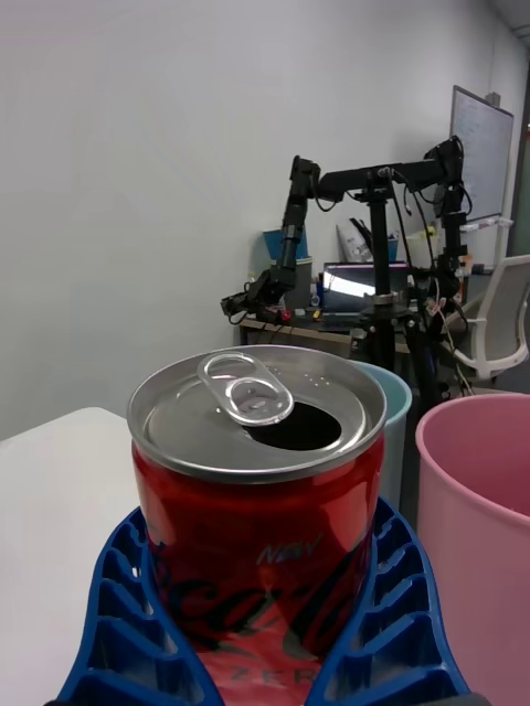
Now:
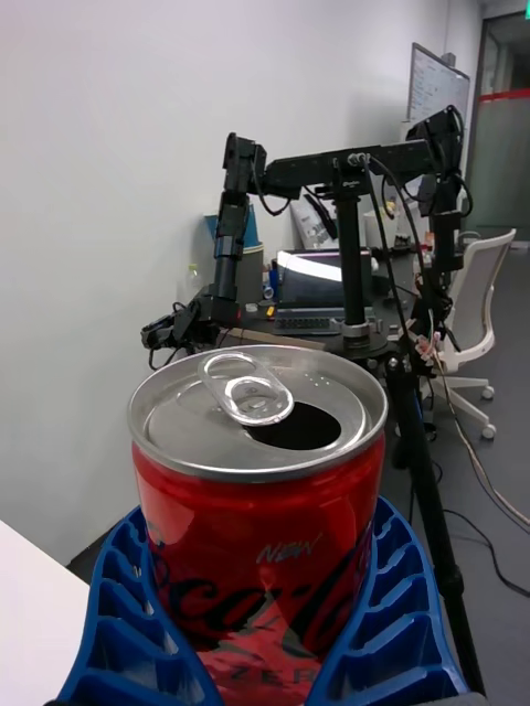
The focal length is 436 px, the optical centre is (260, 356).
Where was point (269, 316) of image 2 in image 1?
[315, 318]
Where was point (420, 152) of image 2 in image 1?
[432, 168]
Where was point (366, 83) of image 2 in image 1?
[410, 121]
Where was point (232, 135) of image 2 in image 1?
[297, 157]
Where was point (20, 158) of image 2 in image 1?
[125, 180]
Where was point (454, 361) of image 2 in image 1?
[485, 368]
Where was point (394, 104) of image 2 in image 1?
[435, 139]
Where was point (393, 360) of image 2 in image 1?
[411, 321]
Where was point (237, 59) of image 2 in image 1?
[295, 102]
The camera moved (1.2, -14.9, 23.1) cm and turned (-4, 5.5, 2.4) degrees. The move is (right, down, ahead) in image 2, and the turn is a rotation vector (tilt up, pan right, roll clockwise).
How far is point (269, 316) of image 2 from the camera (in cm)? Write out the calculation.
Match in image 1: (315, 318)
Lens distortion: small
With the camera's turn undone = (315, 318) rotated by (4, -5.5, -2.4) degrees = (271, 286)
Parallax in y = 286 − 316 = -30 px
Pixels from centre = 286 − 356 = -70 px
Depth = (focal length × move down − pixels from centre × move ahead) ÷ parallax = (436 × (-14.9) − (-70) × 23.1) ÷ (-30) = (-6496.4 − (-1617)) ÷ (-30) = -4879.4 ÷ (-30) = 162.6 cm
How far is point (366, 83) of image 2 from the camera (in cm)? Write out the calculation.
Match in image 1: (410, 121)
Lens distortion: too large to triangulate
Estimated depth ≈ 272.4 cm
